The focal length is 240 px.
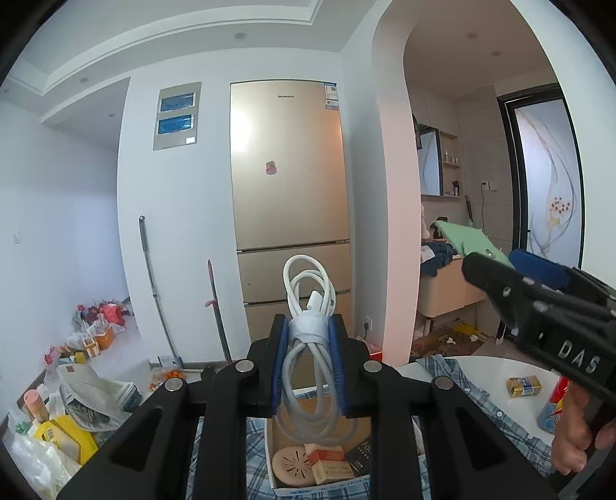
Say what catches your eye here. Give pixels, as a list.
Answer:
- small yellow box (523, 385)
- white round desk (500, 366)
- open cardboard box (282, 420)
- coiled white cable (310, 346)
- blue plaid cloth (454, 378)

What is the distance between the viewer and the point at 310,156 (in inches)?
38.99

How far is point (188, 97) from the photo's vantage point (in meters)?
1.205

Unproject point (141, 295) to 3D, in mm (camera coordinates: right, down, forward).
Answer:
(-1196, 260, 1388)

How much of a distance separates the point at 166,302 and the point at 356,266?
139.0 cm

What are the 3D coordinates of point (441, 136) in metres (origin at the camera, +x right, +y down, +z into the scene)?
(1.175, -1.078, 1.629)

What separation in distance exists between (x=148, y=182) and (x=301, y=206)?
3.651 feet

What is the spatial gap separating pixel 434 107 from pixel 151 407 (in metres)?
2.388

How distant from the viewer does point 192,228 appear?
1400 millimetres

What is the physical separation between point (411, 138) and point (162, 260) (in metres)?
1.758

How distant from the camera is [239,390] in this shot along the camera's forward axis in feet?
0.210

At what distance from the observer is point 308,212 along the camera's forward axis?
1034mm

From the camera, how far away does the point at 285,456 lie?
0.261 m

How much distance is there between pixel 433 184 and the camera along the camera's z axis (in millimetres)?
1734

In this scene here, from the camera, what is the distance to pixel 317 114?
957 mm

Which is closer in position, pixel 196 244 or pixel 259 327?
pixel 259 327

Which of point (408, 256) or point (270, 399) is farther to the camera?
point (408, 256)

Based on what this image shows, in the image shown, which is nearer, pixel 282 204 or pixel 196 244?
pixel 282 204
